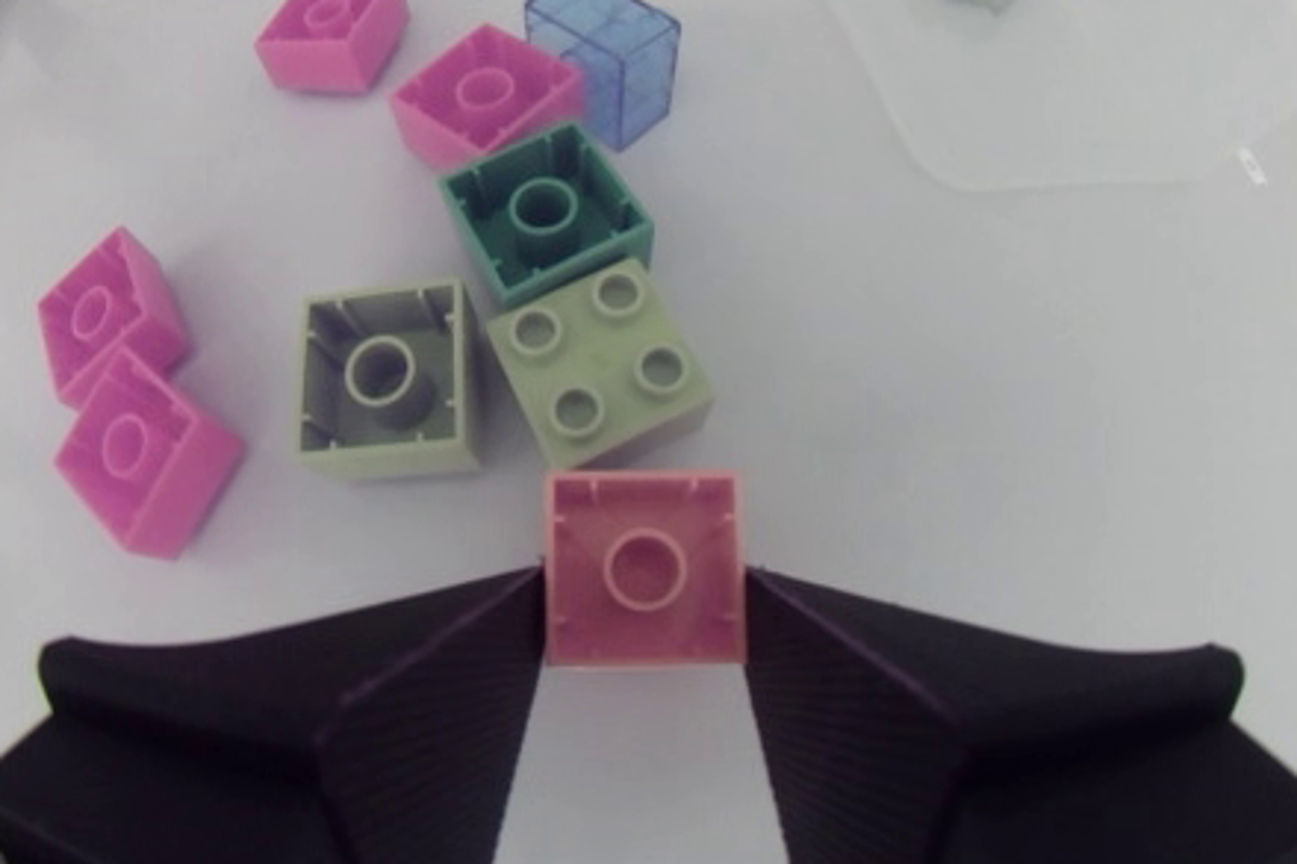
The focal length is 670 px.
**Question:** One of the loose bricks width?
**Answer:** about 3.0 cm

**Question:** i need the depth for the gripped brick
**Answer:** about 13.3 cm

